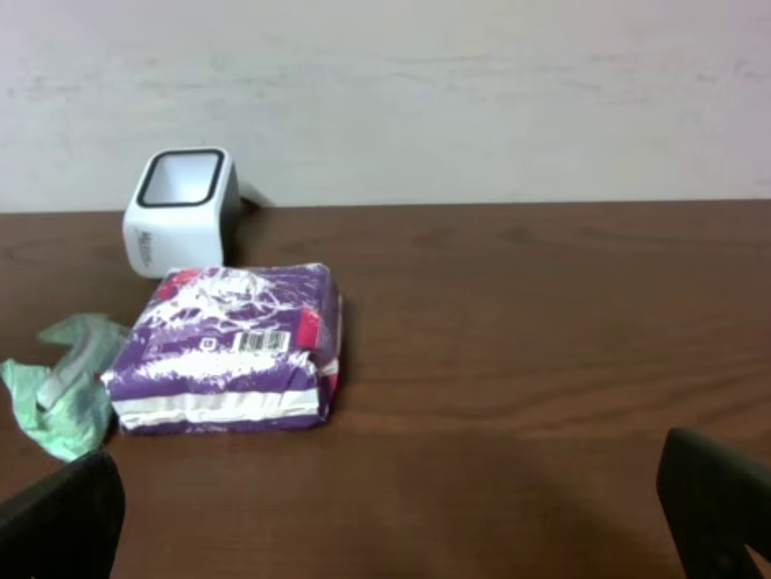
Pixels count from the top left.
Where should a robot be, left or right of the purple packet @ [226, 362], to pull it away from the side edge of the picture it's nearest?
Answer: Right
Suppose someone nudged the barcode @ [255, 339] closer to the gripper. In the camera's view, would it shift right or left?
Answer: Right
